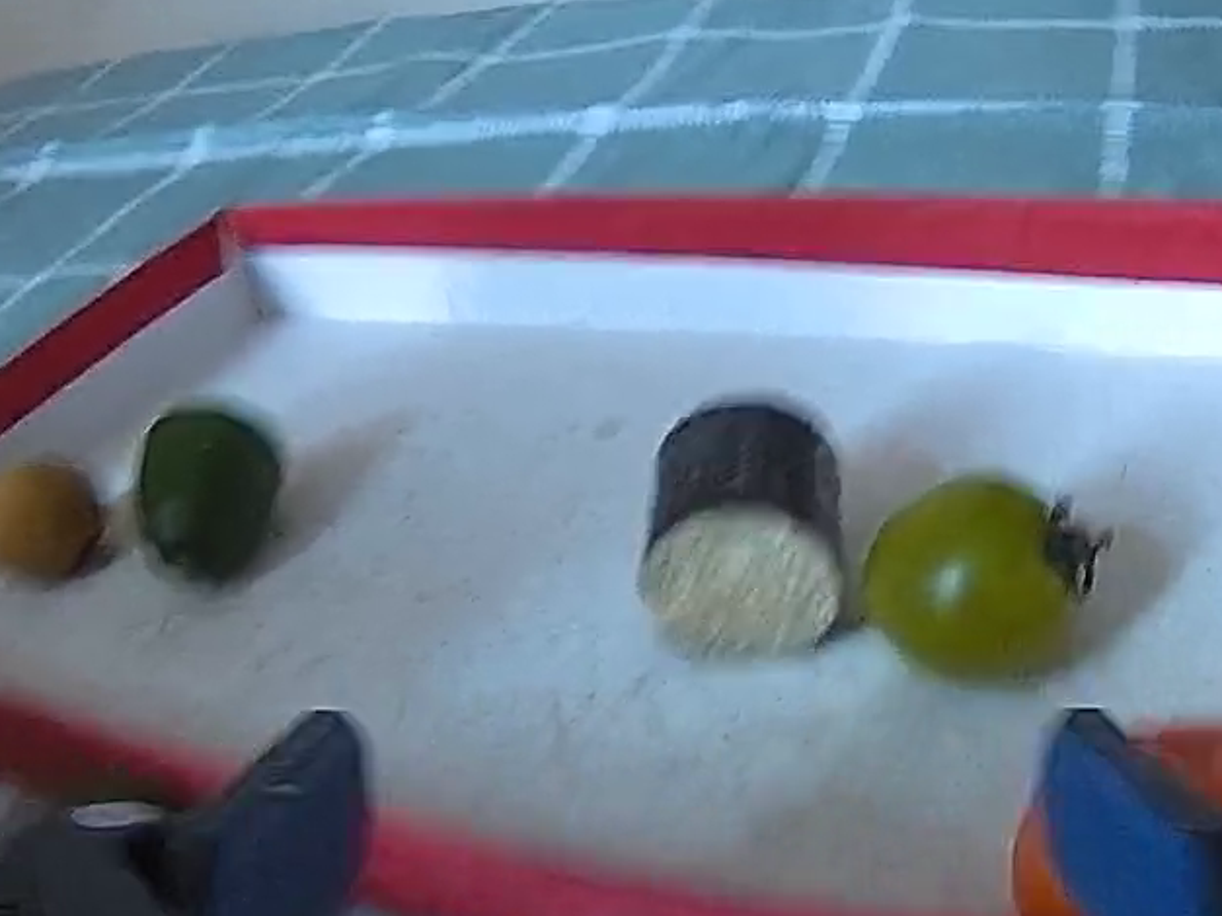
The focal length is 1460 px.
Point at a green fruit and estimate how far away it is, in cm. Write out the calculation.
Position in the image: (975, 573)
Edge pixels: (872, 544), (1077, 612)
Apparent size = √((1077 - 872)² + (612 - 544)²) = 216 px
Real size ≈ 3.4 cm
Depth = focal length · real size / apparent size = 1460 · 3.4 / 216 = 23.0 cm
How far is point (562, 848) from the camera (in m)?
0.22
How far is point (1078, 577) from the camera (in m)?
0.22
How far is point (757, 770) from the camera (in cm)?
22.6
